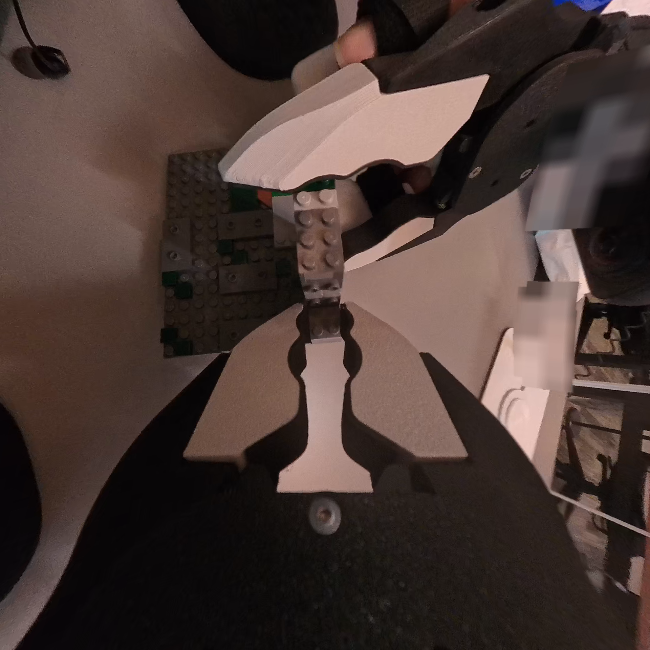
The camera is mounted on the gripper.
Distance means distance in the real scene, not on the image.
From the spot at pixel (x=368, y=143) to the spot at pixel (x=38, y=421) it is 20.7 centimetres.
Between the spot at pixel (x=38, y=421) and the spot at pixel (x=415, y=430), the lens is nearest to the spot at pixel (x=415, y=430).
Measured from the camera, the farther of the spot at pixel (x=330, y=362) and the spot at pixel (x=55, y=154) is the spot at pixel (x=330, y=362).
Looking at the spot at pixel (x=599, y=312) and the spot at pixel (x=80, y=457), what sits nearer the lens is the spot at pixel (x=80, y=457).
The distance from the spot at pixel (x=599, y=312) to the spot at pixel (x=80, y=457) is 264.8 centimetres.
